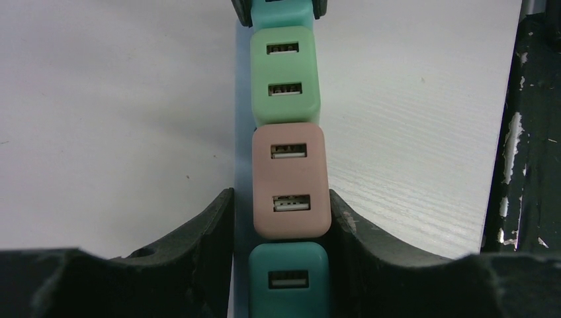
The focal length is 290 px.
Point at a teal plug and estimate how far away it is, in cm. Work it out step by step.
Location: (289, 265)
Opposite edges: (250, 281), (328, 279)
Size in the image = sqrt((328 - 250)**2 + (281 - 279)**2) = 78 px
Real size ~ 2.4 cm
Distance from the camera = focal length * real size / size in the image = 290 * 2.4 / 78 = 8.9 cm
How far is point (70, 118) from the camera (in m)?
0.19
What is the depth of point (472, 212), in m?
0.16
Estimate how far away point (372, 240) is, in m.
0.08
